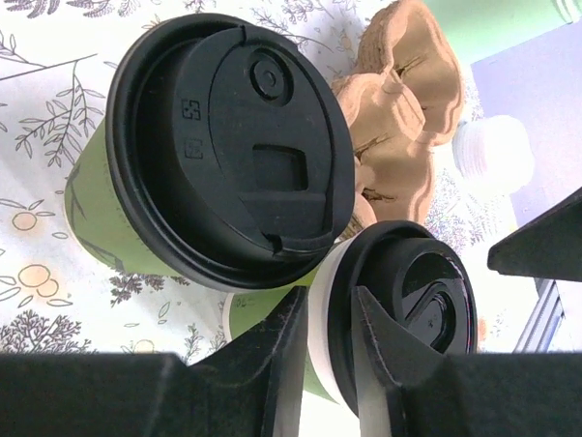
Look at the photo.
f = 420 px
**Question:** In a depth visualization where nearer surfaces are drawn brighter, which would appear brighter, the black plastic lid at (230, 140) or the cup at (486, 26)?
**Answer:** The black plastic lid.

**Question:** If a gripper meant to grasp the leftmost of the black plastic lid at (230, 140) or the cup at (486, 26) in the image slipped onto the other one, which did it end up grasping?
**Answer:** The cup.

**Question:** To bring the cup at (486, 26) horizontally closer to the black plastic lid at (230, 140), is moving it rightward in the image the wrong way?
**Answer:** Yes.

